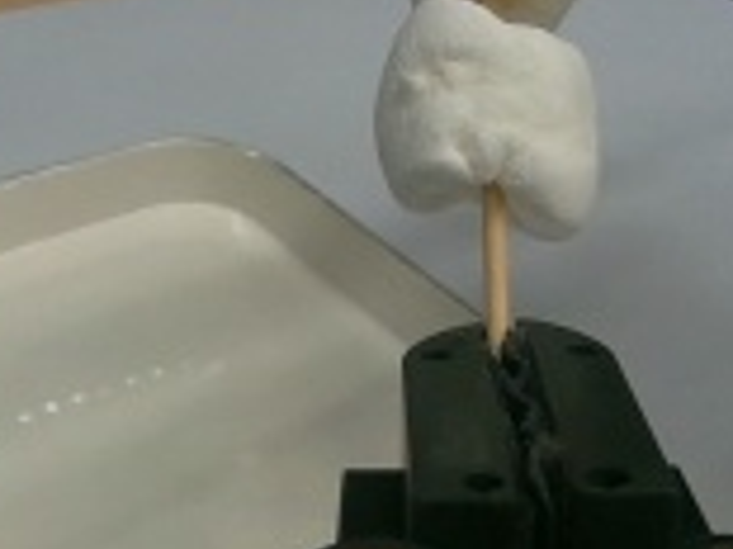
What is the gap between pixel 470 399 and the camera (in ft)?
0.30

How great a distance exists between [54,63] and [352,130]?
107 mm

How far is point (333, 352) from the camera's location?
0.27m

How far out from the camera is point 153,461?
23.0 centimetres

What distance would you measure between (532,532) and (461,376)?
2.3cm

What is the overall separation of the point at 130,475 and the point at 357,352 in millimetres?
70

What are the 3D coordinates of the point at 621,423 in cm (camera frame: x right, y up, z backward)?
(2.2, -1.3, -8.5)

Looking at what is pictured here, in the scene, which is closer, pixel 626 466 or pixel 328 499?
pixel 626 466

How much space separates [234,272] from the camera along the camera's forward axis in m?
0.29

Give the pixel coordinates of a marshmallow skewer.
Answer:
(489, 248)

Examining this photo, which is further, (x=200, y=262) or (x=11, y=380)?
(x=200, y=262)

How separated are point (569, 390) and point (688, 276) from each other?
24.7cm

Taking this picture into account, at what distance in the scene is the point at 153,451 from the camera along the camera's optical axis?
0.23 m

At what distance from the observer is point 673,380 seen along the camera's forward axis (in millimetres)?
281

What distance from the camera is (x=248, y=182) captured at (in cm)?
30.7

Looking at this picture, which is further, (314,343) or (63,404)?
(314,343)

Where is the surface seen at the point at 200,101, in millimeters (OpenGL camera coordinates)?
(-57, 59, -367)

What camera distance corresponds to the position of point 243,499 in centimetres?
22.4
